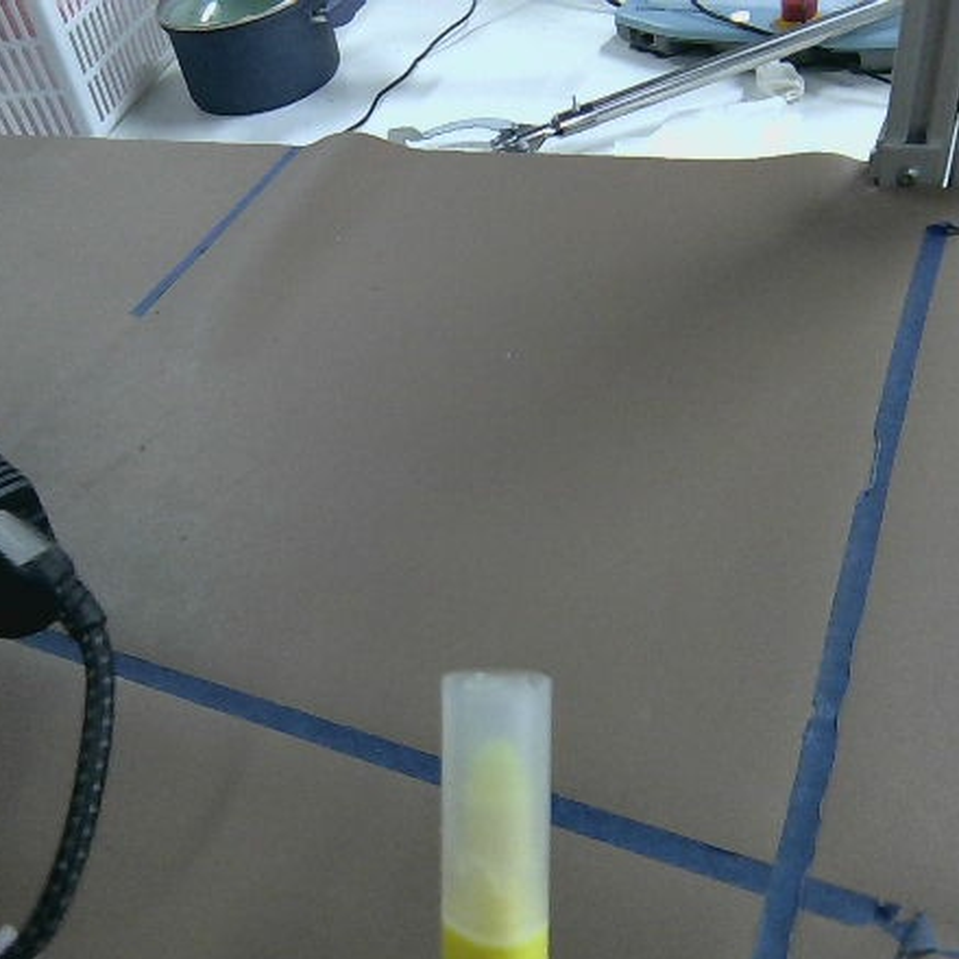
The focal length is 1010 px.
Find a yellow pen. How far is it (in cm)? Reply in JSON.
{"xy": [498, 718], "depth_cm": 13.2}
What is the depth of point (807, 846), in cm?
29.7
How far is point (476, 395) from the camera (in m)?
0.468
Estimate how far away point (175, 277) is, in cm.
59.9
